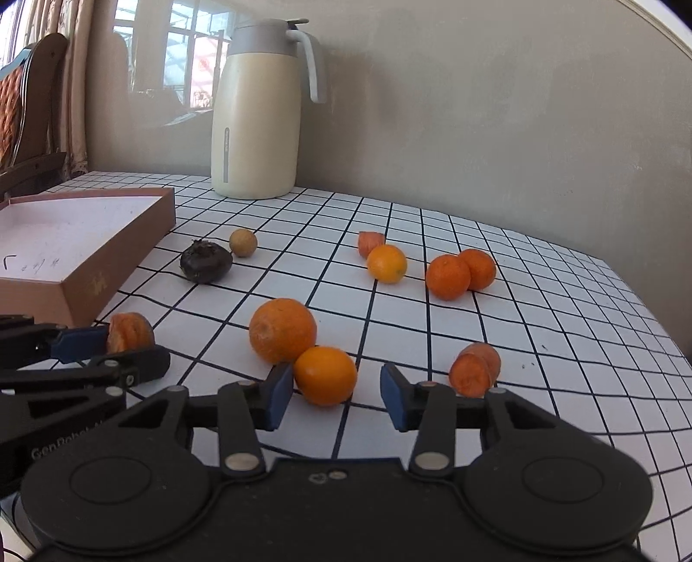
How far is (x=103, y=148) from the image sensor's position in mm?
592

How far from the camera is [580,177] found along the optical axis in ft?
1.426

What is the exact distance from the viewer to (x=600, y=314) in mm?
293

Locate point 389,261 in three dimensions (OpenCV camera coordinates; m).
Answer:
(0.044, -0.028, 0.276)

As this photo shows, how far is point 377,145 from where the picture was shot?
500 millimetres

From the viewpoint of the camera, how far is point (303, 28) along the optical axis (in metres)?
0.412

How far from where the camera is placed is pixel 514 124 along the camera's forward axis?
42.7 cm

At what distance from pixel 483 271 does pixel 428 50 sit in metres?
0.391

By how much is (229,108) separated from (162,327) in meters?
0.331

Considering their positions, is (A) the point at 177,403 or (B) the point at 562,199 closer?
(A) the point at 177,403

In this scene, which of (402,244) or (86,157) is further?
(86,157)

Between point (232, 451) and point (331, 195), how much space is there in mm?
484

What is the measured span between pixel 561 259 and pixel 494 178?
177 mm

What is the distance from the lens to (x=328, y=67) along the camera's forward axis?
0.445 meters

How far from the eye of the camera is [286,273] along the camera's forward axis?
0.941ft

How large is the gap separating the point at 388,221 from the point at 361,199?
9.6cm

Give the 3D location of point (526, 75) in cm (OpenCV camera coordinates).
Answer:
(31.1, -36.3, 37.6)

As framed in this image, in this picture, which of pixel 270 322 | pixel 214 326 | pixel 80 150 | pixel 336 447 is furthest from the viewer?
pixel 80 150

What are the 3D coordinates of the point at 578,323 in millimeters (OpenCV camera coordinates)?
(254, 31, 273)

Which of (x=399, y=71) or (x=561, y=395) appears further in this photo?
(x=399, y=71)

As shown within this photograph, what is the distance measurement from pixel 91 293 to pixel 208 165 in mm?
471

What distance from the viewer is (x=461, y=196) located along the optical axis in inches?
20.14

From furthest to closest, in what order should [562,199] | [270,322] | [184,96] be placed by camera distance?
[184,96] > [562,199] > [270,322]
